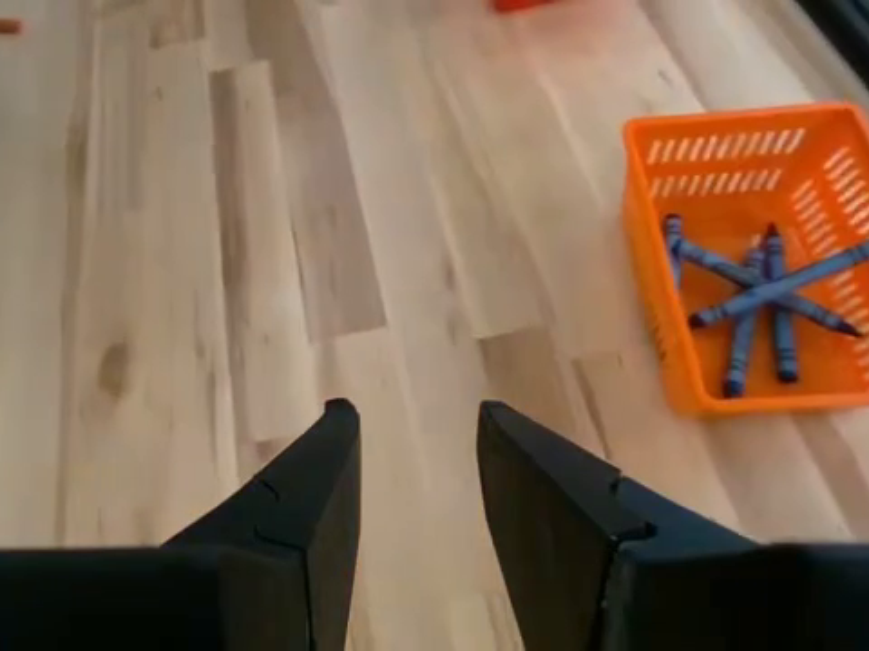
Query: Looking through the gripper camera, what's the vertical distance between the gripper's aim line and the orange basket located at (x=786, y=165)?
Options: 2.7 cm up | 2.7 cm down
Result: 2.7 cm up
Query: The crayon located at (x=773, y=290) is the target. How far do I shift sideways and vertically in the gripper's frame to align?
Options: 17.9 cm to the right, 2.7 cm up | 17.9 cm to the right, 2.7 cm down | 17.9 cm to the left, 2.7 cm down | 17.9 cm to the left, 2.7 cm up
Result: 17.9 cm to the right, 2.7 cm down
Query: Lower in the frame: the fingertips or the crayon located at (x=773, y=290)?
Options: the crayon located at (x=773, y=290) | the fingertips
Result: the fingertips
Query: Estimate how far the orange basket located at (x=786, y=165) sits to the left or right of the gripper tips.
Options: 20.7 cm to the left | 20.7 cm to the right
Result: 20.7 cm to the right
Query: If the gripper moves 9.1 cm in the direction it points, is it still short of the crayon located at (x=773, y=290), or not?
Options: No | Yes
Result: Yes
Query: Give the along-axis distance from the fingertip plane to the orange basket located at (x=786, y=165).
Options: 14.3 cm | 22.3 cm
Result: 22.3 cm
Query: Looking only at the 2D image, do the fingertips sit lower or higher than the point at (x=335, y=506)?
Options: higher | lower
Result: higher
